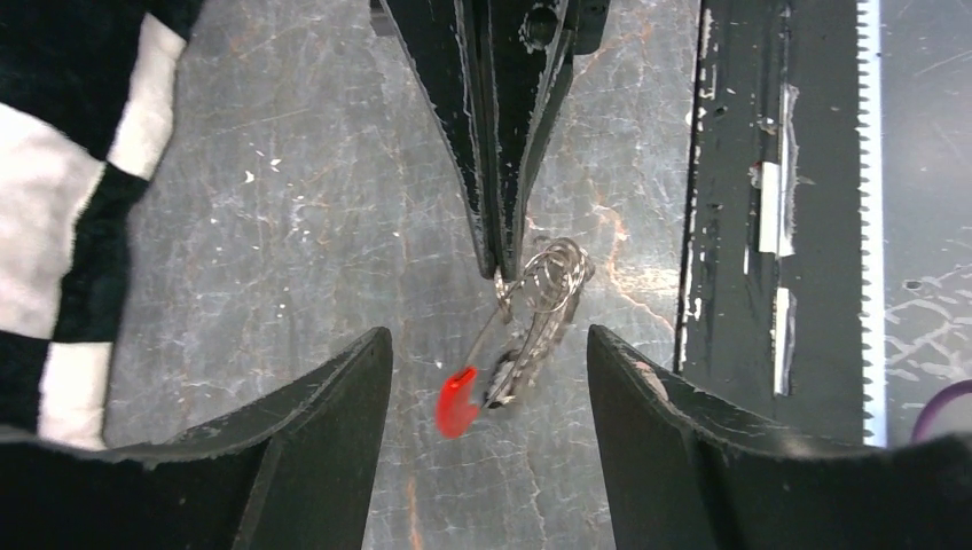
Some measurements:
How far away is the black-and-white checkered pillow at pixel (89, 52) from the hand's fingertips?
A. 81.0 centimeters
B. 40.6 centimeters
B.

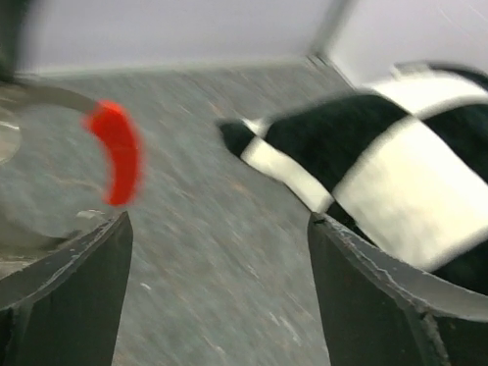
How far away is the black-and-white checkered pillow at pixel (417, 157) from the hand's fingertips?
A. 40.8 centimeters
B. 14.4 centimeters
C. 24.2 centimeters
A.

